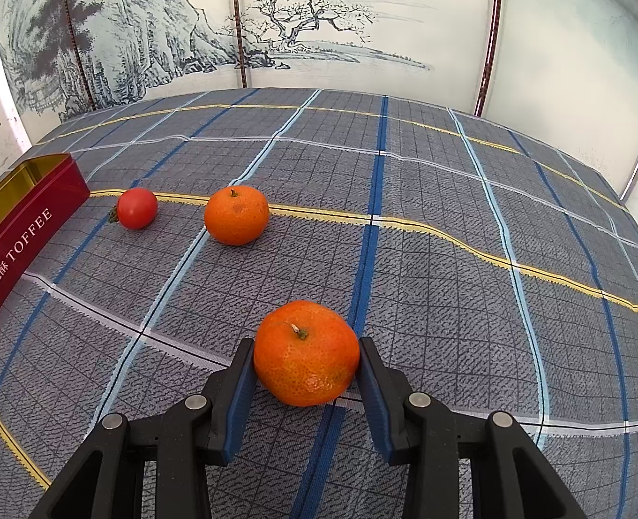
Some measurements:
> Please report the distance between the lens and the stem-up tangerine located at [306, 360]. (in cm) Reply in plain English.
Estimated at 9.2 cm.
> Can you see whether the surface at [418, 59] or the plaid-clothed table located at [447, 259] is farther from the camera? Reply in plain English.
The surface at [418, 59], by depth.
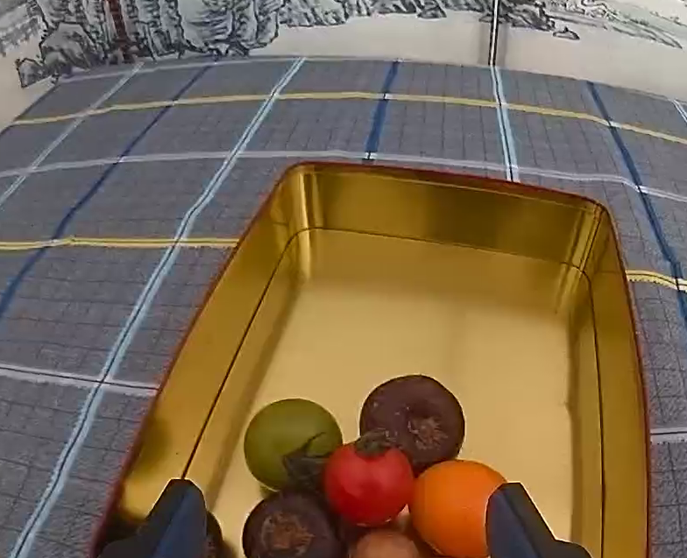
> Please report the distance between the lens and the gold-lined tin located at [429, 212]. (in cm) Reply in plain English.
Estimated at 29.9 cm.
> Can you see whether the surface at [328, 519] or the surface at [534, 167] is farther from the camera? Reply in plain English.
The surface at [534, 167], by depth.
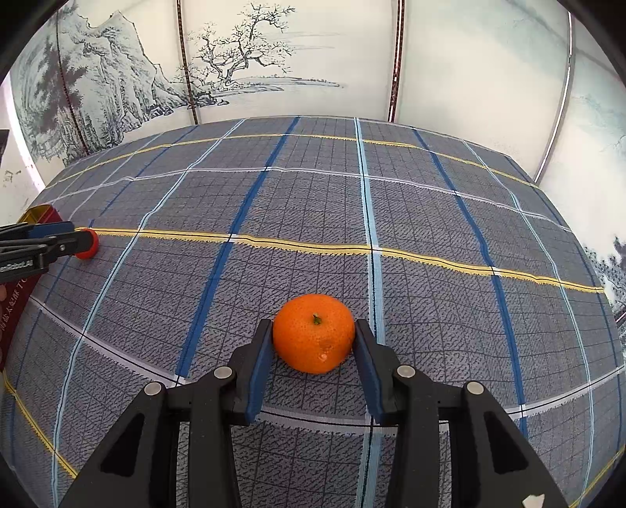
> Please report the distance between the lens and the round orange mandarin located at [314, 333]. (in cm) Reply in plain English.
Estimated at 9.7 cm.
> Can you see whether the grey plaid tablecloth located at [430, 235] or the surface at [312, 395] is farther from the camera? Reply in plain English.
The grey plaid tablecloth located at [430, 235], by depth.
